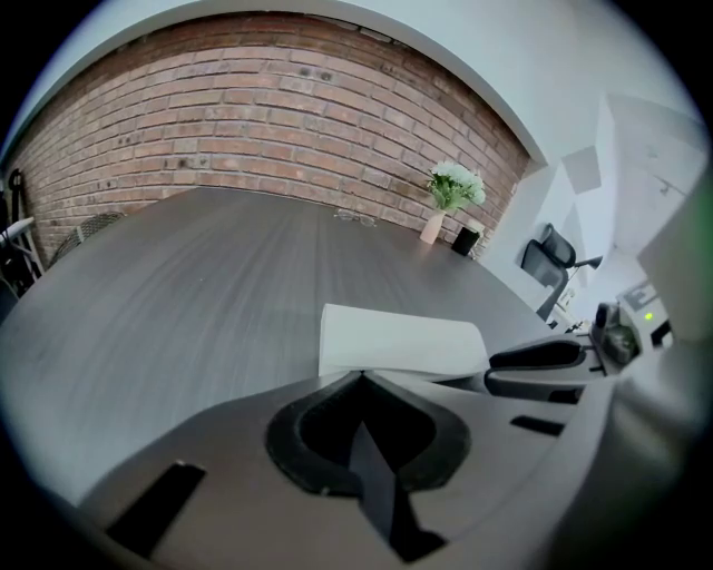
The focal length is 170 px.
**Looking at this photo, what's the depth of the spot at pixel (213, 200)?**
0.331 m

**How far away does the spot at pixel (425, 313) sit from the point where this was shot?**
0.219 m

**which is nearer, the spot at pixel (378, 355) or the spot at pixel (465, 236)**
The spot at pixel (378, 355)

**How far from the camera would you say the spot at pixel (474, 200) is?**
0.425 m

